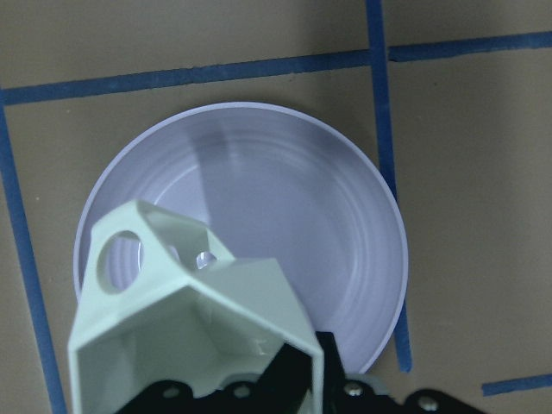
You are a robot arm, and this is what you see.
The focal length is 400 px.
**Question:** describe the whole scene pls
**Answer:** The camera looks down at a brownish surface with lines of blue tape running across it. A pale, round, shallow dish sits among the lines, overlapping some of the tape. A white gripper part with a round hole and some black hardware cover the bottom of the view.

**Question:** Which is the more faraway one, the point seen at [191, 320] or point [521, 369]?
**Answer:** Point [521, 369].

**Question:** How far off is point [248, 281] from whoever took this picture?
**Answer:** Roughly 17.1 cm.

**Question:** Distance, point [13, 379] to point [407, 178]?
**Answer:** Roughly 29.5 cm.

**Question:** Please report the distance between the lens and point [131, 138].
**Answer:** Roughly 24.8 cm.

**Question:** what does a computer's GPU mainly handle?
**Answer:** Graphics and parallel computation

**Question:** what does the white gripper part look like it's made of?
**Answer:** It looks like molded or printed plastic.

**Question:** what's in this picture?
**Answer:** A pale round plate on a brown surface marked with blue tape, with part of a white and black gripper in front of it.

